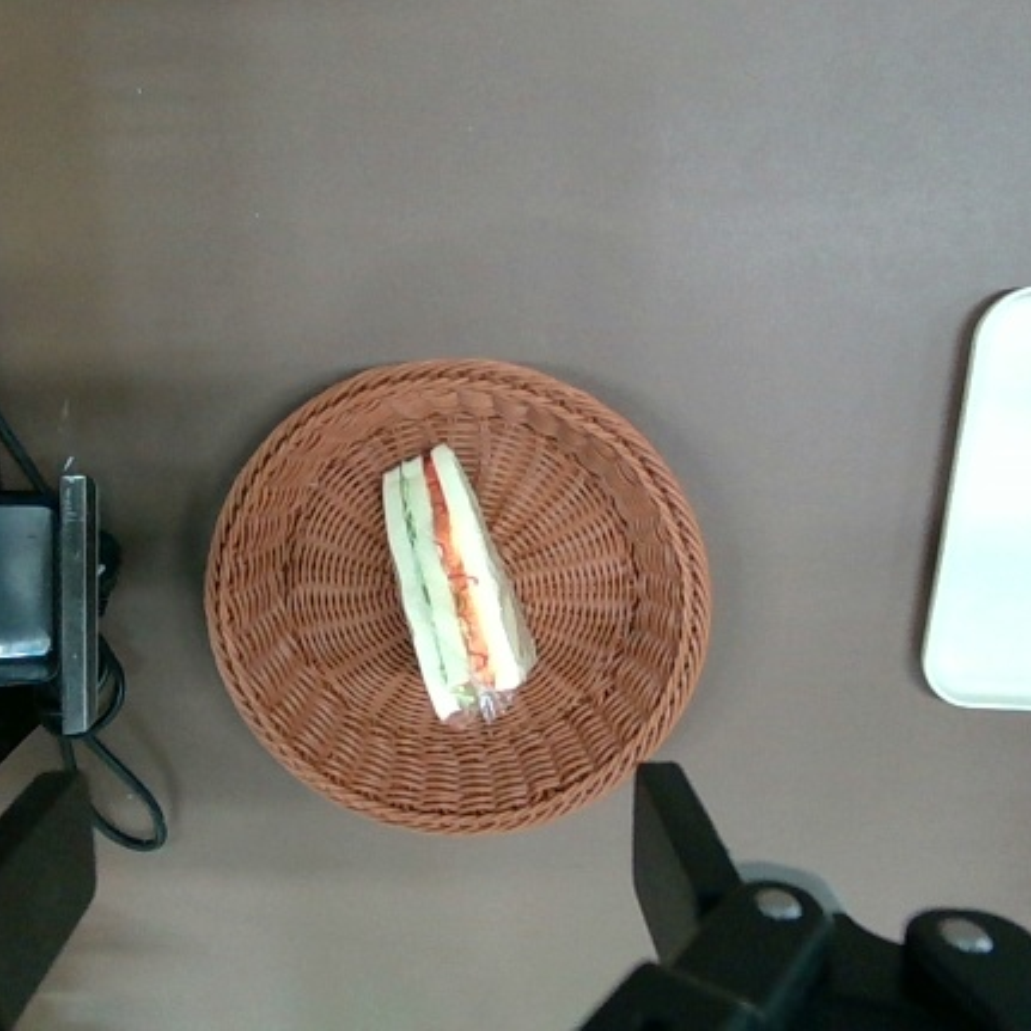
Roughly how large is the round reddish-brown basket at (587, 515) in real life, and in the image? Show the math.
True span ≈ 29.1 cm
Edge pixels: (206, 596), (709, 596)
Span in the image = 709 − 206 = 503 px
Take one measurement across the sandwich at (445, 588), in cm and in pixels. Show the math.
True span ≈ 5.6 cm
Edge pixels: (403, 603), (502, 569)
Span in the image = √((502 − 403)² + (603 − 569)²) = 105 px
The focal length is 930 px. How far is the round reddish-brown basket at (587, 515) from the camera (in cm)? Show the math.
Depth = focal length × true span / span in the image = 930 × 29.1 / 503 = 53.8 cm
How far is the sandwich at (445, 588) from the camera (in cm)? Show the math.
Depth = focal length × true span / span in the image = 930 × 5.6 / 105 = 49.6 cm
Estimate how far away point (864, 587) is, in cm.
58.9
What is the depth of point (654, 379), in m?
0.562
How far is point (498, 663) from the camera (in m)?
0.472
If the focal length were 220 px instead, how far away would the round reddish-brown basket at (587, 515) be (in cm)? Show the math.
Depth = focal length × true span / span in the image = 220 × 29.1 / 503 = 12.7 cm
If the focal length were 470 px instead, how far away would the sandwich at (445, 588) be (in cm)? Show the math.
Depth = focal length × true span / span in the image = 470 × 5.6 / 105 = 25.1 cm
